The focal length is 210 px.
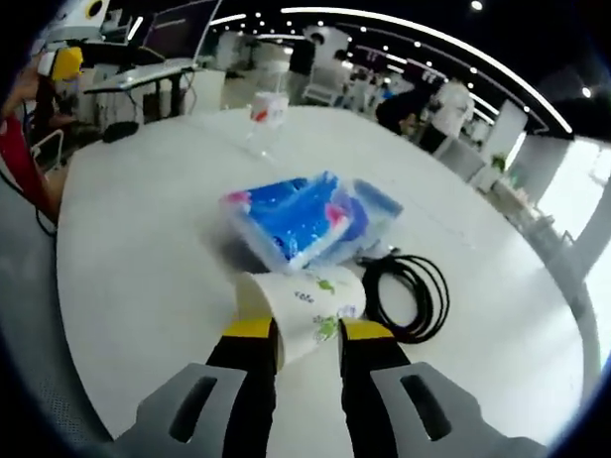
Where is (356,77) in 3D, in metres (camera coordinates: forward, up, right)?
(2.607, 2.367, 0.802)

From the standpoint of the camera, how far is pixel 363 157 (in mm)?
490

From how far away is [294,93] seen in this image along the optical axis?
2946 mm

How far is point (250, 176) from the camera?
30.3 cm

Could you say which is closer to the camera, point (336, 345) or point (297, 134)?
point (336, 345)

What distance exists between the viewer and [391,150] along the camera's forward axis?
0.624 meters

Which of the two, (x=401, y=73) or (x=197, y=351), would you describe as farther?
(x=401, y=73)

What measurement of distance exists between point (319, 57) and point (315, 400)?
3735 millimetres

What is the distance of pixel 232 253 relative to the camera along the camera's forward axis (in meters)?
0.202

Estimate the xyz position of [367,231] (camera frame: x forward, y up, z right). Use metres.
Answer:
(0.262, -0.003, 0.079)

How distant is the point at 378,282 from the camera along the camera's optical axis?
20.5 centimetres

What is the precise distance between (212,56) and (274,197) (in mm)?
5181

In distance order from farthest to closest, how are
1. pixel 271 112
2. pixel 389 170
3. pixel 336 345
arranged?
pixel 389 170
pixel 271 112
pixel 336 345

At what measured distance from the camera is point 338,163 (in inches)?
16.47

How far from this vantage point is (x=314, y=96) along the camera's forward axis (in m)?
2.431

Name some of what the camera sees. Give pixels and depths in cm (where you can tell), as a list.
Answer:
- white table [143, 270]: 15.5 cm
- monitor [178, 32]
- white paper cup [300, 301]: 11.4 cm
- blue packet [300, 218]: 20.7 cm
- coiled black cable [413, 289]

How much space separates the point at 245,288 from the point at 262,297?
0.018 meters

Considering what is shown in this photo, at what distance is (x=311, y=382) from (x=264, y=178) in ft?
0.889
